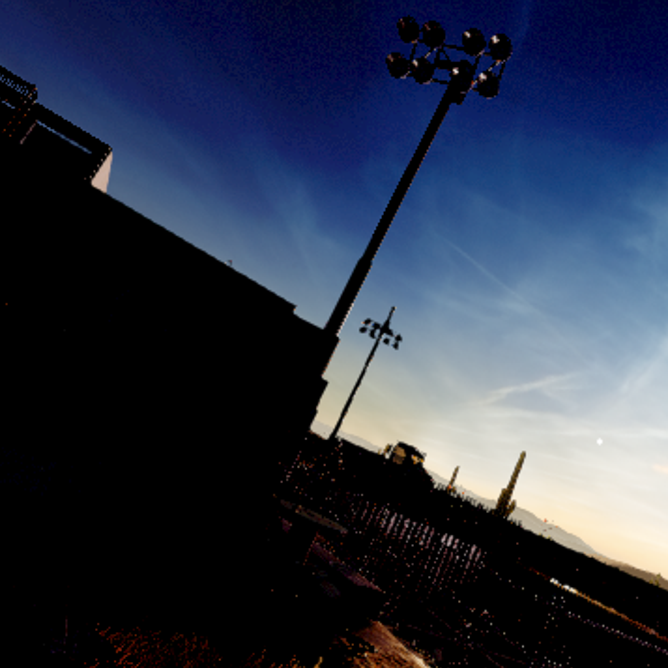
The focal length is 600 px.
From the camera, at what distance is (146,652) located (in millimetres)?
4398

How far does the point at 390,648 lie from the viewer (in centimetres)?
717

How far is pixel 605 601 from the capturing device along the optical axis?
3400cm

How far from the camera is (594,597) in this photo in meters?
34.8

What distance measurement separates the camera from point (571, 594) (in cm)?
3355

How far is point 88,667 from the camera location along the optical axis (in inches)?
162

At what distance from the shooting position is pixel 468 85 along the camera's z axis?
13.2m

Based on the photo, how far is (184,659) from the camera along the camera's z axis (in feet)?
15.2

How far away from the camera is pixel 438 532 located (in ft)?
123
